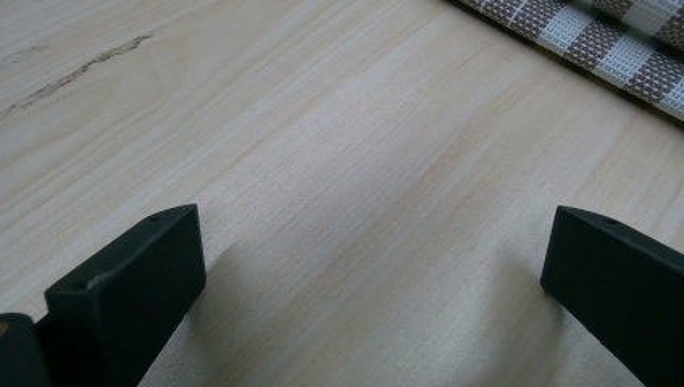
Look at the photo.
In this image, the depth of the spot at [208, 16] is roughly 147 mm.
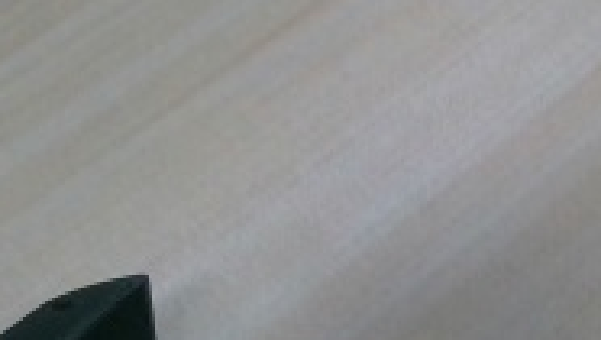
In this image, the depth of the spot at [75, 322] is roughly 75 mm.
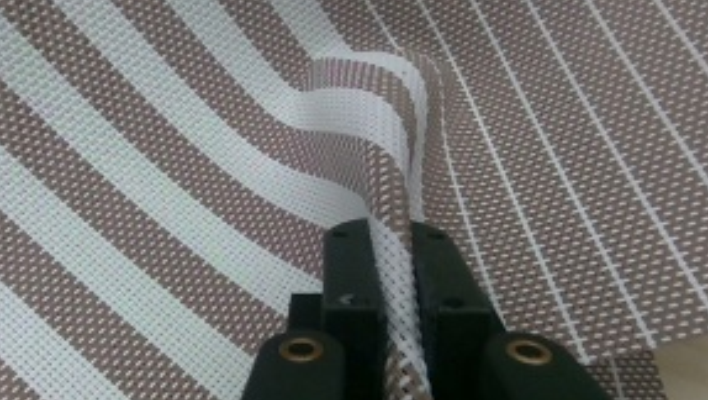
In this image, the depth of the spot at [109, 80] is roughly 165 mm.
